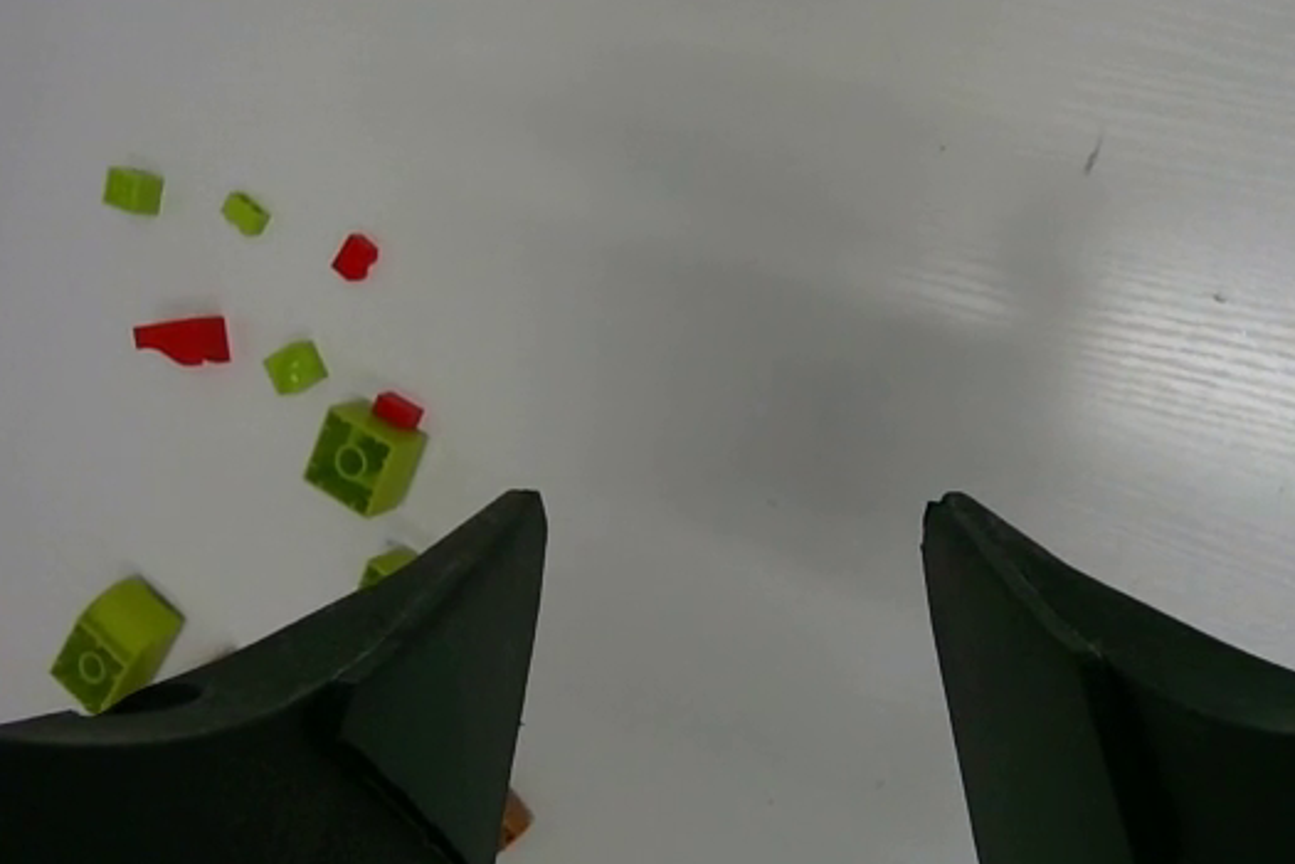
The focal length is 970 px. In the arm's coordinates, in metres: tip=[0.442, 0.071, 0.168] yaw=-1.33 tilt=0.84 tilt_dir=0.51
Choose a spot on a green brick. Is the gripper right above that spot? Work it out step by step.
Green brick: pixel (122, 640)
Spot straight below the gripper: (895, 402)
Gap right in the image ≈ -0.318 m
Gap up in the image ≈ -0.104 m
Image right, in the arm's axes = (cos(yaw), sin(yaw)) = (cos(-1.33), sin(-1.33)) = (0.238, -0.971)
Image up, in the arm's axes = (-sin(yaw), cos(yaw)) = (0.971, 0.238)
Move = gap right · image right + gap up · image up = -0.318 · (0.238, -0.971) + (-0.104) · (0.971, 0.238) = (-0.177, 0.284) m
New position = tip + move = (0.442, 0.071) + (-0.177, 0.284) = (0.265, 0.355) m
Distance to move = √((-0.177)² + 0.284²) = 0.335 m
Lined up (within 0.02 m)? 0.335 ≥ 0.02, so no
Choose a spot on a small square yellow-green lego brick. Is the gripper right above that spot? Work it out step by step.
Small square yellow-green lego brick: pixel (131, 191)
Spot straight below the gripper: (895, 402)
Gap right in the image ≈ -0.305 m
Gap up in the image ≈ 0.081 m
Image right, in the arm's axes = (cos(yaw), sin(yaw)) = (cos(-1.33), sin(-1.33)) = (0.238, -0.971)
Image up, in the arm's axes = (-sin(yaw), cos(yaw)) = (0.971, 0.238)
Move = gap right · image right + gap up · image up = -0.305 · (0.238, -0.971) + 0.081 · (0.971, 0.238) = (0.006, 0.315) m
New position = tip + move = (0.442, 0.071) + (0.006, 0.315) = (0.448, 0.386) m
Distance to move = √(0.006² + 0.315²) = 0.315 m
Lined up (within 0.02 m)? 0.315 ≥ 0.02, so no
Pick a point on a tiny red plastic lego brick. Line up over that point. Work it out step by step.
Tiny red plastic lego brick: pixel (193, 339)
Spot straight below the gripper: (895, 402)
Gap right in the image ≈ -0.277 m
Gap up in the image ≈ 0.021 m
Image right, in the arm's axes = (cos(yaw), sin(yaw)) = (cos(-1.33), sin(-1.33)) = (0.238, -0.971)
Image up, in the arm's axes = (-sin(yaw), cos(yaw)) = (0.971, 0.238)
Move = gap right · image right + gap up · image up = -0.277 · (0.238, -0.971) + 0.021 · (0.971, 0.238) = (-0.046, 0.274) m
New position = tip + move = (0.442, 0.071) + (-0.046, 0.274) = (0.396, 0.345) m
Distance to move = √((-0.046)² + 0.274²) = 0.278 m
Lined up before the move (within 0.02 m)? 0.278 ≥ 0.02, so no
